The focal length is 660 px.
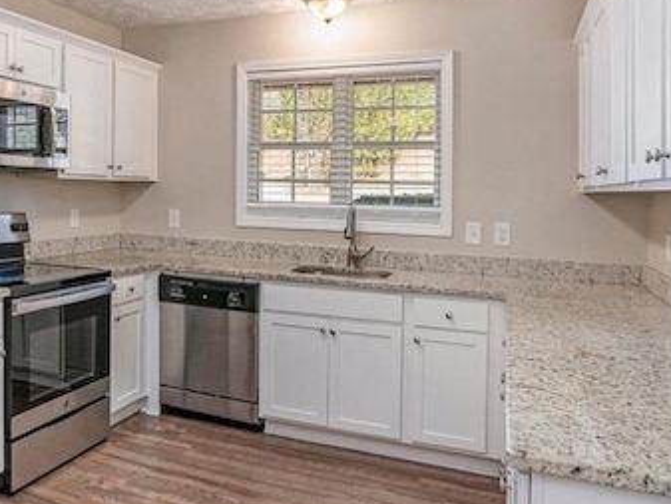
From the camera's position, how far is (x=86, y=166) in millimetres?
3507

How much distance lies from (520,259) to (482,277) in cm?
23

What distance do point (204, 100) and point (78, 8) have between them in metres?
0.98

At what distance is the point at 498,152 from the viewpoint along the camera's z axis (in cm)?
377

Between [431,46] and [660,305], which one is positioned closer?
[660,305]

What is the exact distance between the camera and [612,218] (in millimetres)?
3640

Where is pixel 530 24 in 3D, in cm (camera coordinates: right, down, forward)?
(102, -122, 364)

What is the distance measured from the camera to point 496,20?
368 cm

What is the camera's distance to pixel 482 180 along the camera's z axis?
150 inches

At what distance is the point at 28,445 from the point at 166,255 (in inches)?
65.0

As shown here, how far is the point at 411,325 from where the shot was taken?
3.41 meters

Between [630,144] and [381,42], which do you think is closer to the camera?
[630,144]

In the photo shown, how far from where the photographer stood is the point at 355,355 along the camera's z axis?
11.5 feet

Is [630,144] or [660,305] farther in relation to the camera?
[660,305]

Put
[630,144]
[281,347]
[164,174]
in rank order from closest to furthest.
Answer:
[630,144]
[281,347]
[164,174]

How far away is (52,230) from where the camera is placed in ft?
12.1

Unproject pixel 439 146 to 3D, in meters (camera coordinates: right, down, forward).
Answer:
(0.57, -0.62, 3.89)

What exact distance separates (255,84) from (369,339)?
1771mm

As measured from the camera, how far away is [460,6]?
372 centimetres

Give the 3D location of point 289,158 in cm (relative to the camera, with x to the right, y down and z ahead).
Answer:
(-30, -60, 415)

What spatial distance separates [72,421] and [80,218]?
1.39m

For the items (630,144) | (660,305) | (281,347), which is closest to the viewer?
(630,144)

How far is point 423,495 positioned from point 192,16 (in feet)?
9.75
